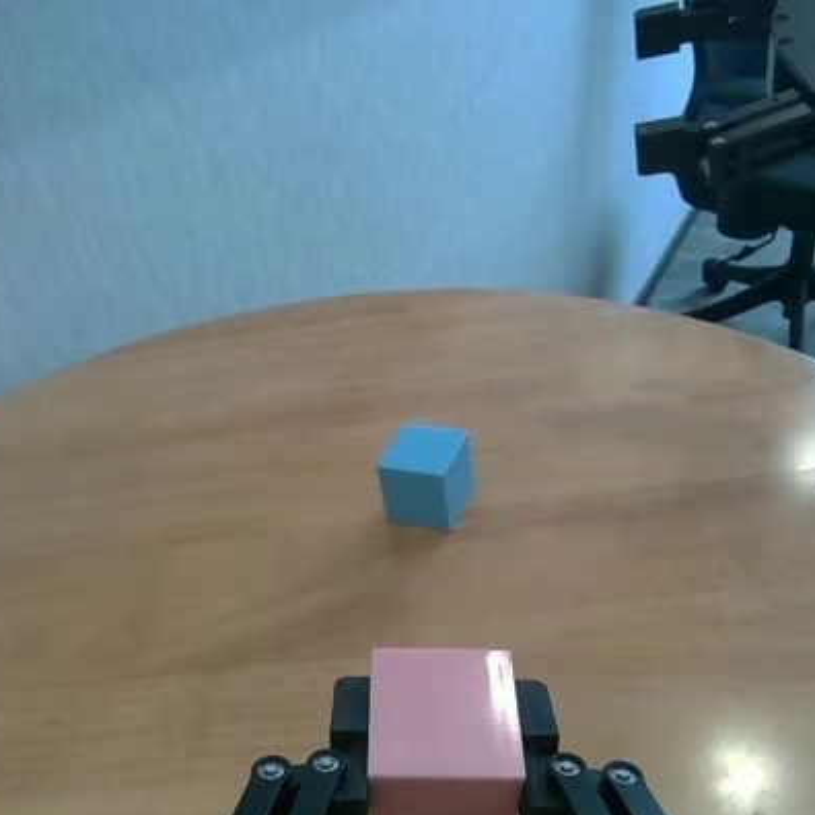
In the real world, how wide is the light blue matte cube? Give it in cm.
4.1
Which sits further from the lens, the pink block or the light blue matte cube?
light blue matte cube
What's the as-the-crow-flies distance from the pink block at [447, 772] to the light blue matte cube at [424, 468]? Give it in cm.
19.0
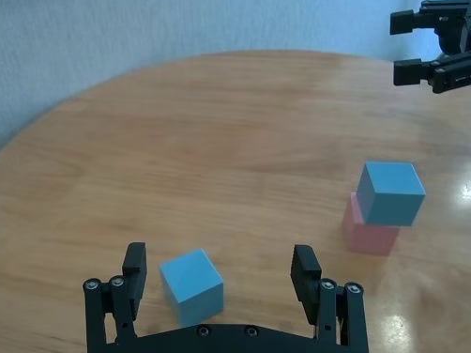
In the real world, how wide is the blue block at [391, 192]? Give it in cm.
4.2
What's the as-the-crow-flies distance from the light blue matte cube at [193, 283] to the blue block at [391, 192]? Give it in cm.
13.3
